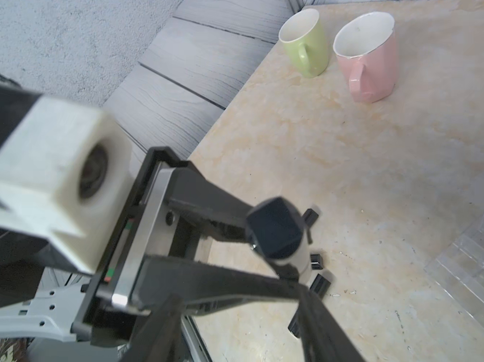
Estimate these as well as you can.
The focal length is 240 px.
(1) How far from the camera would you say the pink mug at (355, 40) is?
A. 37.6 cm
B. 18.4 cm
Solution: A.
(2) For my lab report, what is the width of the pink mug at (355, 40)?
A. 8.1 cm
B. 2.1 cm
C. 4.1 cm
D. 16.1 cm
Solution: A.
